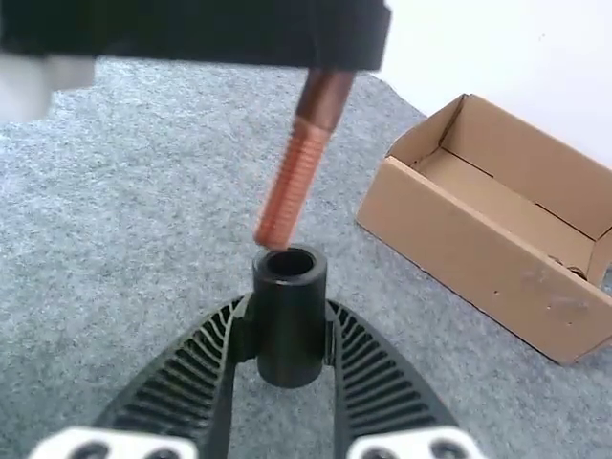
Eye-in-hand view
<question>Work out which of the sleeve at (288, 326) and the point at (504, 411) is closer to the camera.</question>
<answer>sleeve at (288, 326)</answer>
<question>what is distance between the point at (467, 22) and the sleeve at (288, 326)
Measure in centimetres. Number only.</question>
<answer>46.8</answer>
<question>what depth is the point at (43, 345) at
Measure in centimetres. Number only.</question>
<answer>22.5</answer>
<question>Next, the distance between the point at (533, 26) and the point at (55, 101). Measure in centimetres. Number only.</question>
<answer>44.3</answer>
